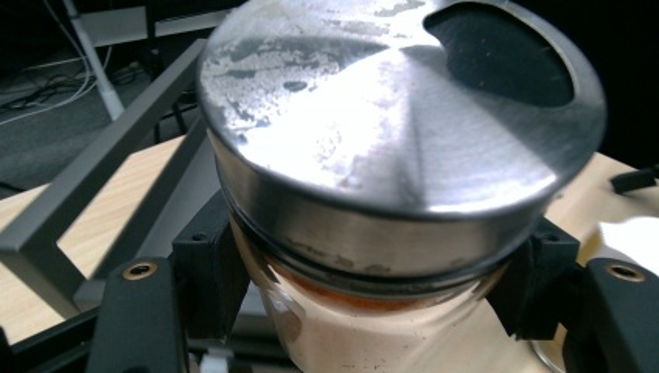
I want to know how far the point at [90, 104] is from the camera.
1.94 meters
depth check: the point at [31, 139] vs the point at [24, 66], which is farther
the point at [24, 66]
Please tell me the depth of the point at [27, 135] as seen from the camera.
1.70 meters
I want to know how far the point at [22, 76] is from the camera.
2.12 meters
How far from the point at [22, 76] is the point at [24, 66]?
0.11 meters
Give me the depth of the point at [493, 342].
0.26 meters
